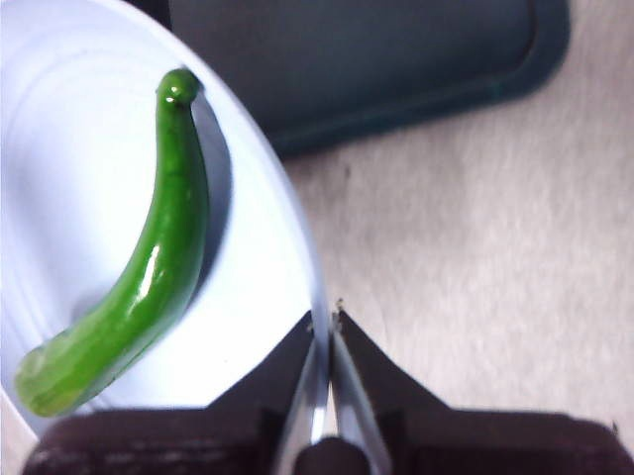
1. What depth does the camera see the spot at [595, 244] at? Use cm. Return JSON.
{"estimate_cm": 18.7}
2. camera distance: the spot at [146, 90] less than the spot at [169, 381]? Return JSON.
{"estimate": true}
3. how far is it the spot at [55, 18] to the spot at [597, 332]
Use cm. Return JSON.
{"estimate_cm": 23.5}
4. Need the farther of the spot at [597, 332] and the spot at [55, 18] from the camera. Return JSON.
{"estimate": "spot at [597, 332]"}
